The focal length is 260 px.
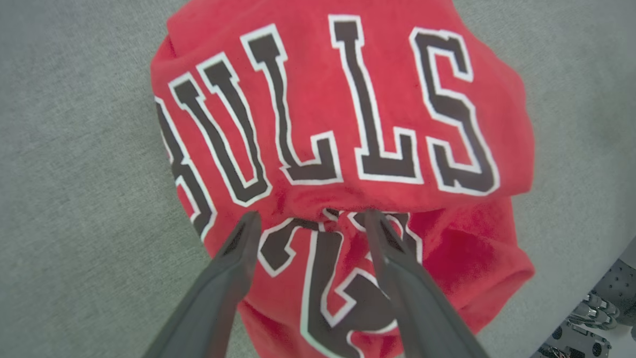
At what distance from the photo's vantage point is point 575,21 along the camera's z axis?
0.256 m

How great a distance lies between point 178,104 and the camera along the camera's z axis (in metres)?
0.126

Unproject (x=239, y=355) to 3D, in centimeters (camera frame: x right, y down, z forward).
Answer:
(-4.6, 10.4, 15.4)

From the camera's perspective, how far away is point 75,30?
17.4cm

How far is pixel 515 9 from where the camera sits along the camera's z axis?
238 millimetres

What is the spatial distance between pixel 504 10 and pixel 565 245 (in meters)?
0.214

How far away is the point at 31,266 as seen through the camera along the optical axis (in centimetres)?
14.3

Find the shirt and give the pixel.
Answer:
[351, 95]

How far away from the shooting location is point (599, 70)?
9.83 inches

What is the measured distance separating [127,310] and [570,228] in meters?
0.329

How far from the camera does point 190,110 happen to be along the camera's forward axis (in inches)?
4.95

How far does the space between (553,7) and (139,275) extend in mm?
425

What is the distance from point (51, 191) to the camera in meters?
0.151

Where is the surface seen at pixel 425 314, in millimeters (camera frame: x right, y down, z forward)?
(26, 33, 63)

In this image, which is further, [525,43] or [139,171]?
[525,43]

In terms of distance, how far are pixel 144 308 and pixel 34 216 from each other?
0.085m

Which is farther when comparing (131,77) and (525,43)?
(525,43)
